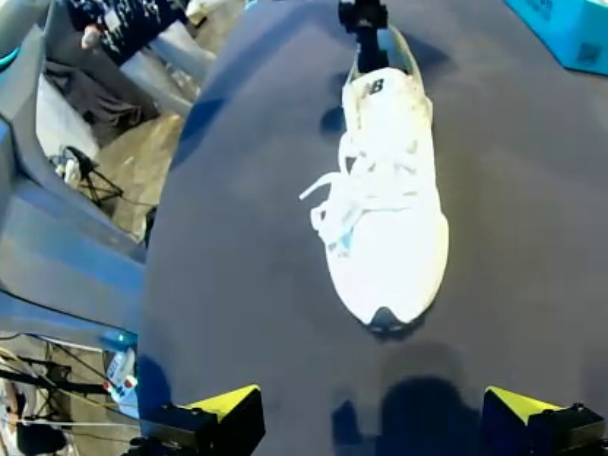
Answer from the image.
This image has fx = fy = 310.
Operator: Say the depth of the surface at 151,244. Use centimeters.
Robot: Its depth is about 41.1 cm.
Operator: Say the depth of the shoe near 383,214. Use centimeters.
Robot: Its depth is about 21.7 cm.
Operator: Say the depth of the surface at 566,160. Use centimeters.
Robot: Its depth is about 24.8 cm.
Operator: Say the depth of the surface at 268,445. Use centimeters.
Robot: Its depth is about 23.8 cm.
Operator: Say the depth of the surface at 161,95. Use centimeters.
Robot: Its depth is about 150.5 cm.
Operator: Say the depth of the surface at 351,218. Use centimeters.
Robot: Its depth is about 22.5 cm.
